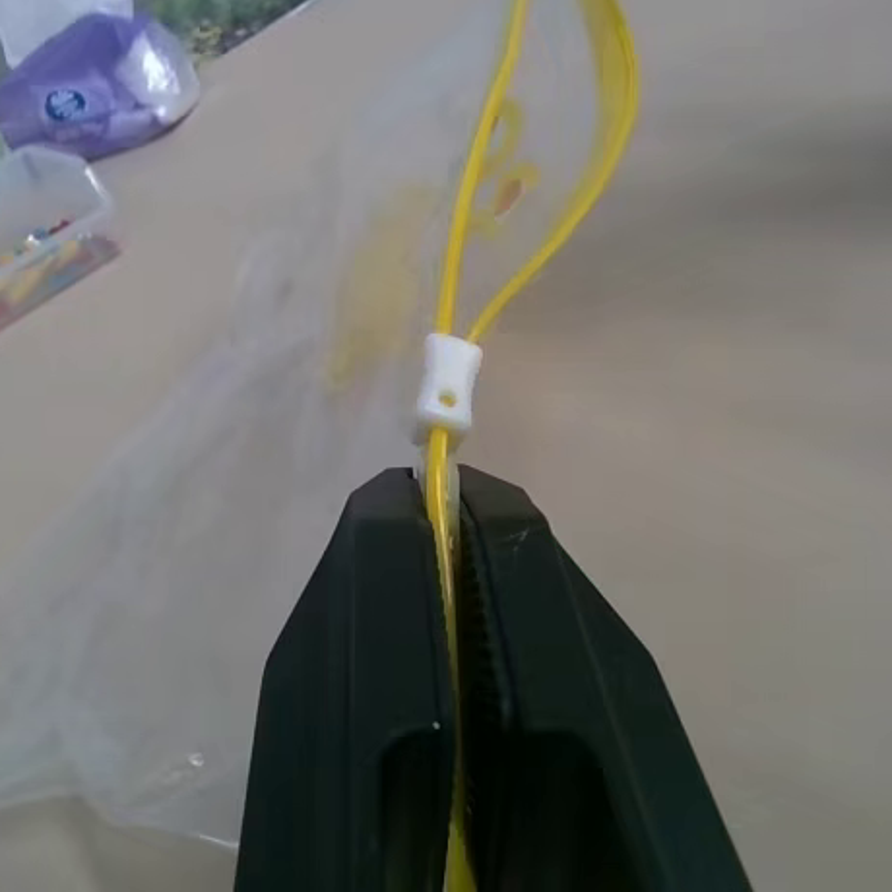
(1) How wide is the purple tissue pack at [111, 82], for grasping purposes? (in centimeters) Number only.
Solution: 8.2
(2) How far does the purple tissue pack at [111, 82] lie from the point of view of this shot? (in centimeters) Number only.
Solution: 50.2
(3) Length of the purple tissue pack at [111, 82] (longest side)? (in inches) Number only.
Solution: 5.3
